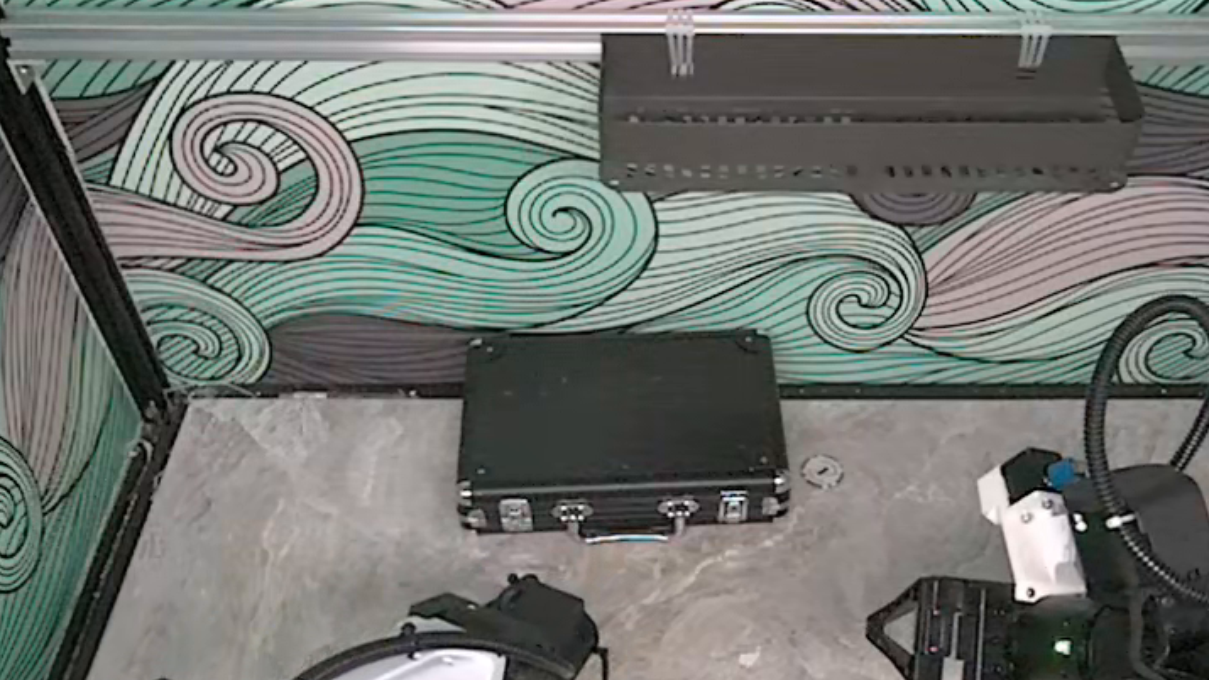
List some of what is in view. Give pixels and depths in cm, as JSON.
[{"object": "black hard carrying case", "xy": [645, 440], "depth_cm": 113.1}]
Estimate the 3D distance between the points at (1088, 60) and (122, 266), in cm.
88.0
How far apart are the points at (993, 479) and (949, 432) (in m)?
0.475
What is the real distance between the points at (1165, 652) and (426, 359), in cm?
83.4
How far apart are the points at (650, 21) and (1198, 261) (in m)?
0.575
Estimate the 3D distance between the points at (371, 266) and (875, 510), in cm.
53.1
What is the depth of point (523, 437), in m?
1.144
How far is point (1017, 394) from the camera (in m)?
1.259
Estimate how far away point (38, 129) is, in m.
1.026
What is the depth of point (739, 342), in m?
1.204
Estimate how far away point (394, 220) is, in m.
1.137
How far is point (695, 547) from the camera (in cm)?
111.5
